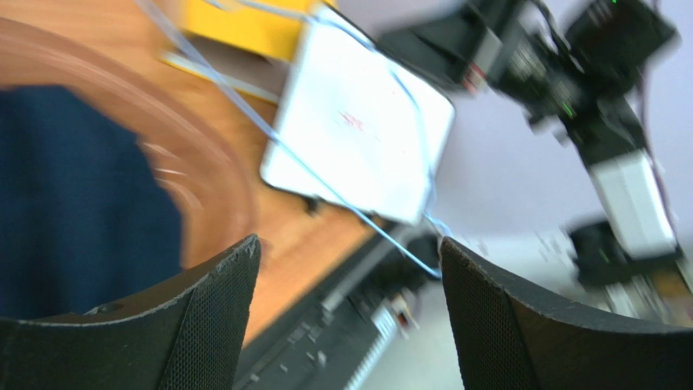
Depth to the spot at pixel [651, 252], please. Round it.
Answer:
The camera is 44 cm from the spot at pixel [651, 252].
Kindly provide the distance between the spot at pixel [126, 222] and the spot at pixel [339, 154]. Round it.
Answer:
They're about 36 cm apart.
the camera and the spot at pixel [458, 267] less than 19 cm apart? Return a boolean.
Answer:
true
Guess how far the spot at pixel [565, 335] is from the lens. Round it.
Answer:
Roughly 6 cm.
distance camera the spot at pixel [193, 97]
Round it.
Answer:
Its depth is about 54 cm.
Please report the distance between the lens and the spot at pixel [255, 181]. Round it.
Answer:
Roughly 56 cm from the viewpoint.
